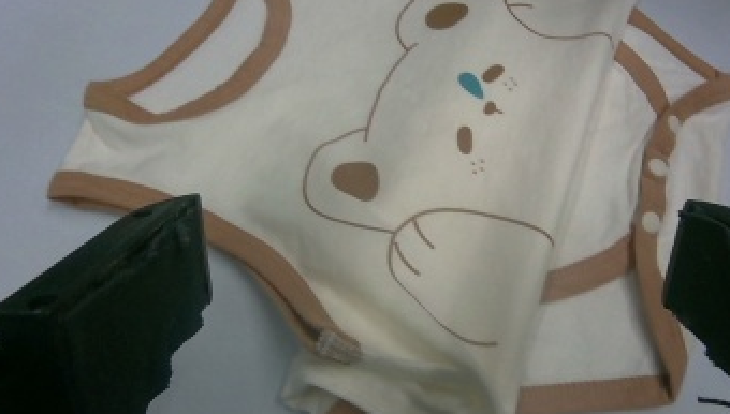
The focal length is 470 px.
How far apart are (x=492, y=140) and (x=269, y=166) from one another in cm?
10.1

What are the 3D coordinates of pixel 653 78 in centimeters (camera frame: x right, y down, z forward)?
(14.5, -6.5, 22.3)

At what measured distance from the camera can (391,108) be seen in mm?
220

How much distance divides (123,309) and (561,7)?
26.1 cm

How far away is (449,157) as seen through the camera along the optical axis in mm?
207

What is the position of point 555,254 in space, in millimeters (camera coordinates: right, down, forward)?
(77, 19, 185)

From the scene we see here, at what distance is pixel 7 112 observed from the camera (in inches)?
8.94

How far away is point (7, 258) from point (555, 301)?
8.56 inches

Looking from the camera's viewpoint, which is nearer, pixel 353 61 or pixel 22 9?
pixel 353 61

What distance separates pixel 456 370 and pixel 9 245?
18.4cm

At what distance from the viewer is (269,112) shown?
0.22 m

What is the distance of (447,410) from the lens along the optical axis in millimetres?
162

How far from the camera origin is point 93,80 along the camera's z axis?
0.23 m

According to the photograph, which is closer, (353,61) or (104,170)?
(104,170)

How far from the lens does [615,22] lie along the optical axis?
23.9cm

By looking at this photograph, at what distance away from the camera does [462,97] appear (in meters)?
0.22

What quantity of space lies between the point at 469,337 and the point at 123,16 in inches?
9.47

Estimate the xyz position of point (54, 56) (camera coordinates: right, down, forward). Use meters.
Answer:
(-0.157, -0.076, 0.243)

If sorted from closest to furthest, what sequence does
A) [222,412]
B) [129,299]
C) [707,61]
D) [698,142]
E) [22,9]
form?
[129,299] → [222,412] → [698,142] → [707,61] → [22,9]

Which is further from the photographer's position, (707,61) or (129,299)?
(707,61)

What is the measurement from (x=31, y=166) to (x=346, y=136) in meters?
0.14

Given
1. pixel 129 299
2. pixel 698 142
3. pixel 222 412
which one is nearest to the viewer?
pixel 129 299

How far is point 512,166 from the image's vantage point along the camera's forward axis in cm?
20.3
